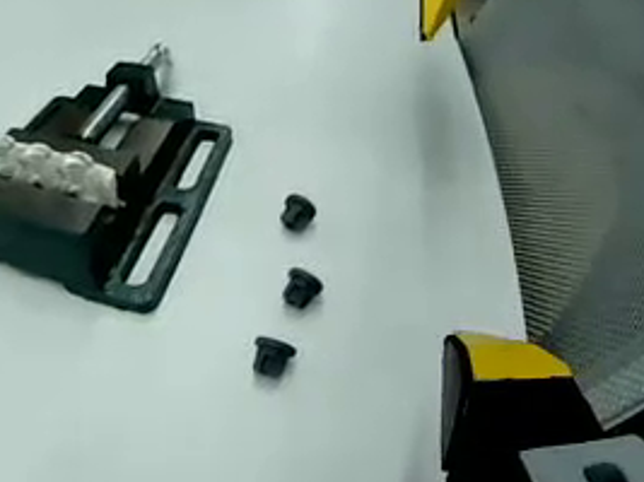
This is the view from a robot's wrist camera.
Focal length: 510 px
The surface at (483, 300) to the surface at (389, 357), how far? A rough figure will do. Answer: 7 centimetres.
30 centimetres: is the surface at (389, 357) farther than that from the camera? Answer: No.
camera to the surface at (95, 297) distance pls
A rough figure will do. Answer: 22 centimetres.
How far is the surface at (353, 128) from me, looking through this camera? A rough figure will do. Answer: 36 centimetres.
